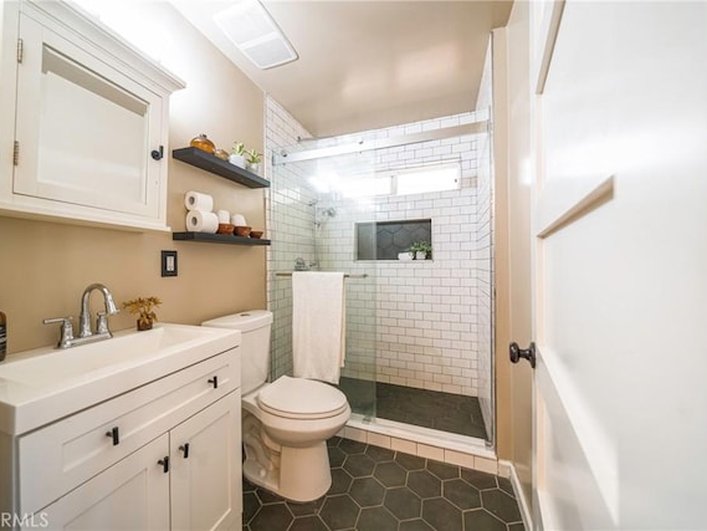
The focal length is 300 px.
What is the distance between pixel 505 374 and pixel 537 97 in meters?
1.48

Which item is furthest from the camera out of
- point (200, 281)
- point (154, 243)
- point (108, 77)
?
point (200, 281)

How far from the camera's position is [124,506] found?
2.63 feet

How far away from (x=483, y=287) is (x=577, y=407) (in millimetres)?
1799

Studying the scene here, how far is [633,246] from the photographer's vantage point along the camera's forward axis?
308 mm

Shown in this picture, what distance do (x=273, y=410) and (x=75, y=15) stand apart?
1.69 metres

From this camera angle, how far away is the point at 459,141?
265 centimetres

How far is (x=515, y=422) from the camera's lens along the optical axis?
1.60 metres

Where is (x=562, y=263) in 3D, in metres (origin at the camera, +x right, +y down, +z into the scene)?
(0.38, 0.00, 0.57)

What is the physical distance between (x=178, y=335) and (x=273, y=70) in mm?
1760

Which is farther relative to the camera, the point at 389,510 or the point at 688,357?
the point at 389,510

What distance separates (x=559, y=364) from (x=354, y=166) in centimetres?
196

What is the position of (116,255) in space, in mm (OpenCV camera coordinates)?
(-993, -41, 1214)

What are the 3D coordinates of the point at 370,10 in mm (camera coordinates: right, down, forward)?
(84, -1312, 1557)

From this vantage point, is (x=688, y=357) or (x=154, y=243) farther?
(x=154, y=243)

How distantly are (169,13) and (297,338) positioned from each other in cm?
194

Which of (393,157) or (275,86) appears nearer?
(275,86)

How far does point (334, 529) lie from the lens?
1.34 metres

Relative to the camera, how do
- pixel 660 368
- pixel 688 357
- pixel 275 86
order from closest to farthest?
pixel 688 357 < pixel 660 368 < pixel 275 86

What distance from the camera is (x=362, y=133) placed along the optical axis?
286cm

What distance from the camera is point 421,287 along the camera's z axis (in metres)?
2.75

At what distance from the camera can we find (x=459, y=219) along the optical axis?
2.64 m

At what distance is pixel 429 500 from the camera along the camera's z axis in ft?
4.97
